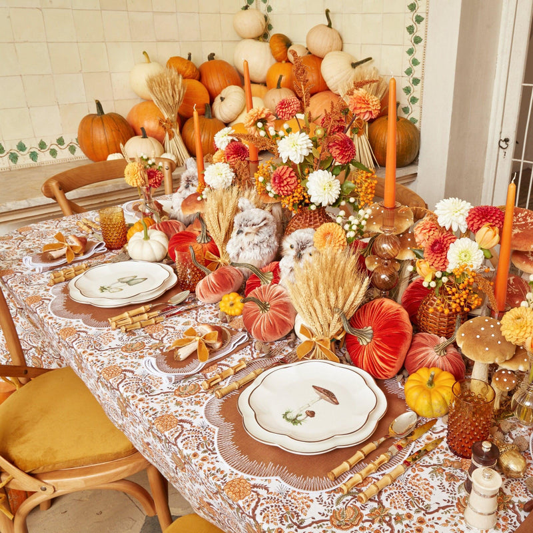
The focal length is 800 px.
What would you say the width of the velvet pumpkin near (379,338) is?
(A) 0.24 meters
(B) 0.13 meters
(B) 0.13 meters
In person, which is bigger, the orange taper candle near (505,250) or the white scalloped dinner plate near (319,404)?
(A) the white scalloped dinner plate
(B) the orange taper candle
(A) the white scalloped dinner plate
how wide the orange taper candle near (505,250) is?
0.02 meters
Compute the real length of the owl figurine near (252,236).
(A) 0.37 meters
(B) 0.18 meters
(B) 0.18 meters
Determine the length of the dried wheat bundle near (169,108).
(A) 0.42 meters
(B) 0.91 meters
(A) 0.42 meters
